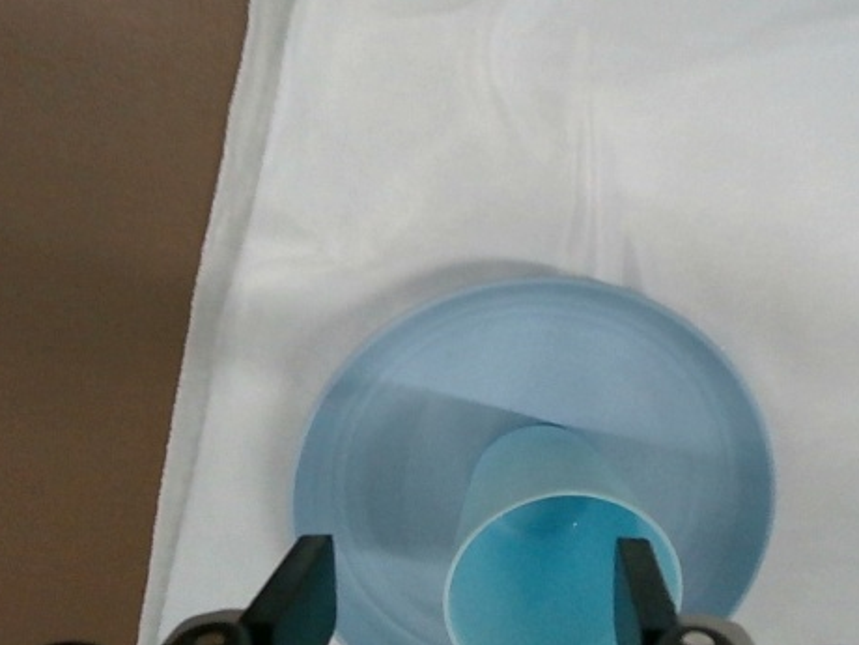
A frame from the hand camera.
Distance from the claw tips to the cup located at (549, 589) is estimated at 119 mm.
